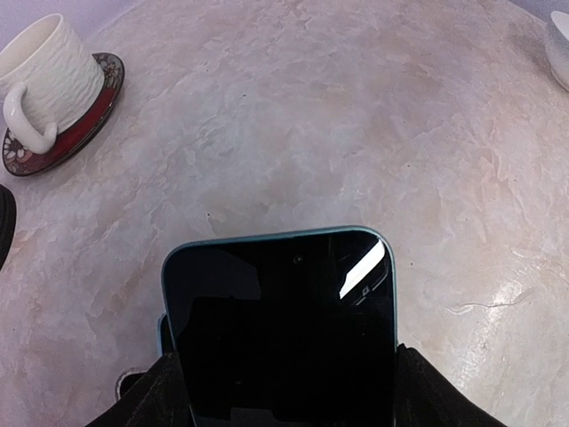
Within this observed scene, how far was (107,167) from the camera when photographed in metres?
0.23

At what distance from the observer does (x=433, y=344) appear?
0.517 ft

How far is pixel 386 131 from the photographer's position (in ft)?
0.72

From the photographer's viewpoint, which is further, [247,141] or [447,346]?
[247,141]

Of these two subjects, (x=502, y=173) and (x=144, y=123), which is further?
(x=144, y=123)

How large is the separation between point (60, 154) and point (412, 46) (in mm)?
340

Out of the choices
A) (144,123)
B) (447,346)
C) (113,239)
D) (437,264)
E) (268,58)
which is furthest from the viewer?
(268,58)

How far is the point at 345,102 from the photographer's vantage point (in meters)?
0.23

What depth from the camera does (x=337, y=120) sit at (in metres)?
0.23

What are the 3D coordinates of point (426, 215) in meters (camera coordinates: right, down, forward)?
(0.092, 0.001, 0.191)

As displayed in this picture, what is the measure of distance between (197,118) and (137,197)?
79 millimetres

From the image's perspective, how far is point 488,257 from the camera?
0.17 meters

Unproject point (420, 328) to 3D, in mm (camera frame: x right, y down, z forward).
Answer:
(78, 66, 162)

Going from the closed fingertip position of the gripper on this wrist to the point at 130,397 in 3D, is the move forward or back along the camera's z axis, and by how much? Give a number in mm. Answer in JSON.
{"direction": "back", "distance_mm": 30}

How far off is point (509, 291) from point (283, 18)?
12.94 inches

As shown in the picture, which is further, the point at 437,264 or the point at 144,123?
the point at 144,123

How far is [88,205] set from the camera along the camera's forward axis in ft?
0.70

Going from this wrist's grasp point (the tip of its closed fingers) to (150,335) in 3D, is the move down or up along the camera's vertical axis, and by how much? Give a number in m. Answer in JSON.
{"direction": "down", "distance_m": 0.024}

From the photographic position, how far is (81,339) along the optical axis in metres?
0.17

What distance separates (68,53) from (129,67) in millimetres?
88

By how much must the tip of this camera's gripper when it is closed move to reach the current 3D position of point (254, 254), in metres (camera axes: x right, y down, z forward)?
(-0.011, -0.038, 0.001)

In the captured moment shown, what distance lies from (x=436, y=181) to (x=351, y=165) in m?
0.06

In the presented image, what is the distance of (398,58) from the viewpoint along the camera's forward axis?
0.845ft

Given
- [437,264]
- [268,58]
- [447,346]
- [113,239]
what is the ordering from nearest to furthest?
1. [447,346]
2. [437,264]
3. [113,239]
4. [268,58]

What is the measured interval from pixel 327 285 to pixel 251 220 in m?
0.11

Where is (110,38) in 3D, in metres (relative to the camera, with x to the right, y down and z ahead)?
(-0.224, -0.225, 0.317)

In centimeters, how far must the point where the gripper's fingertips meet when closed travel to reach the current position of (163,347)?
9.4
